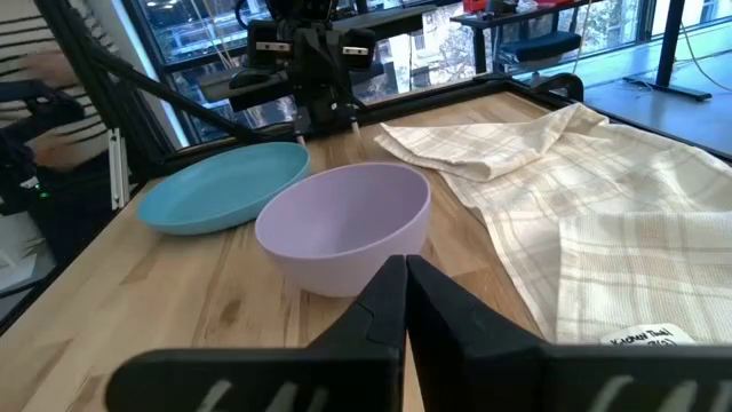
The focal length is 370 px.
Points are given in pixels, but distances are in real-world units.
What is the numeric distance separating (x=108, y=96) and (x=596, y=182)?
0.755m

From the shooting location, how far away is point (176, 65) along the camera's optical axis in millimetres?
3451

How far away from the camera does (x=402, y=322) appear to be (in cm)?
6.7

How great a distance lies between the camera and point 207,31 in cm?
334.7

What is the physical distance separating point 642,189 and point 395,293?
1.214ft

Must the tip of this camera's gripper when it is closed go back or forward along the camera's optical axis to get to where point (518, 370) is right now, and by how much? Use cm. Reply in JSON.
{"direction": "back", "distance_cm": 6.8}

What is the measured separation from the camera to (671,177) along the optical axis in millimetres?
347

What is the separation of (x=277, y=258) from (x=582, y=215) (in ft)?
0.831

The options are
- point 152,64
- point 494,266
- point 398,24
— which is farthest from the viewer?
point 152,64

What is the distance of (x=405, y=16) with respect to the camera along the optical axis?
1198 mm

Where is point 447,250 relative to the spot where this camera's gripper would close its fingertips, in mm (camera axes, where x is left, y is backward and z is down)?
(-60, -242, 23)

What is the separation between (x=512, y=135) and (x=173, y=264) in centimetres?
46.9

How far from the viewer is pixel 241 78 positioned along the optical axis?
1.060 meters

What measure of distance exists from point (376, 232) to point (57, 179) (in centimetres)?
75.1

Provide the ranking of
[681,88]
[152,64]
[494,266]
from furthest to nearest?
1. [152,64]
2. [681,88]
3. [494,266]

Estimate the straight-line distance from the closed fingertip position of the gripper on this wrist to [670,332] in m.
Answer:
0.207

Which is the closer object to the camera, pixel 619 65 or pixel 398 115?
pixel 398 115

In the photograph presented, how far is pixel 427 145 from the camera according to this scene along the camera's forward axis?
0.552 metres

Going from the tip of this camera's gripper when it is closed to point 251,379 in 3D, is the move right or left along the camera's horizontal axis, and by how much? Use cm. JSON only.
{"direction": "left", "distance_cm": 2.2}

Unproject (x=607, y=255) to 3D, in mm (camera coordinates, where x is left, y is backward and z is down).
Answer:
(-179, -281, 38)

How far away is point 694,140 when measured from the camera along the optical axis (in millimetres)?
2122

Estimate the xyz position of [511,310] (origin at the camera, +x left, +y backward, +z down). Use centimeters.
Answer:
(-10.3, -27.5, 7.7)

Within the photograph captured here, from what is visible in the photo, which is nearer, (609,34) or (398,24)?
(398,24)

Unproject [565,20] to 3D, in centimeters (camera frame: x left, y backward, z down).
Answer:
(-154.8, -296.2, -150.0)

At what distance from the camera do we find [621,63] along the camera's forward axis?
3.424 m

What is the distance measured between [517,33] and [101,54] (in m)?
3.103

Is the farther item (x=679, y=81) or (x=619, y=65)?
(x=619, y=65)
